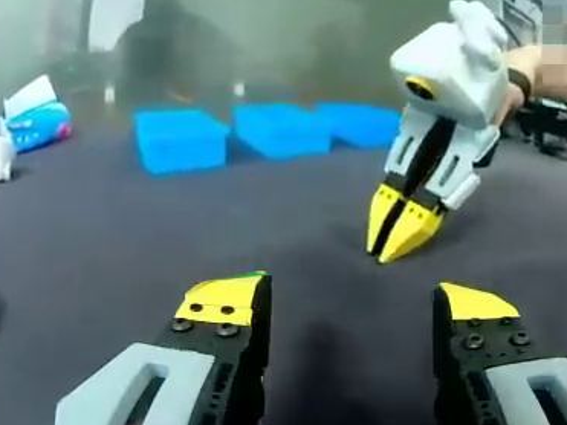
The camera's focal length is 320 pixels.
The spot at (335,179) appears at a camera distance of 0.413 metres.
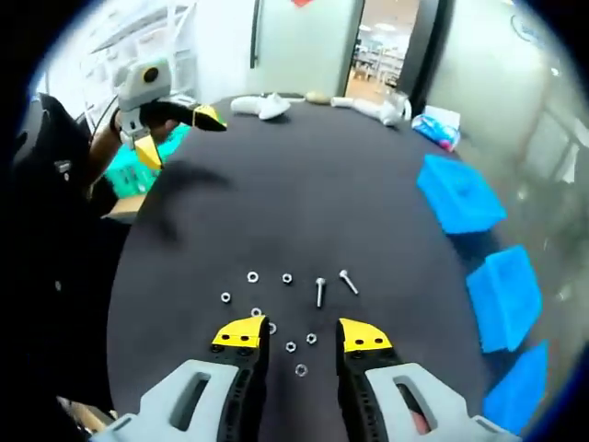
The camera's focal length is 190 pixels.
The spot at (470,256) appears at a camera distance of 0.205 metres.
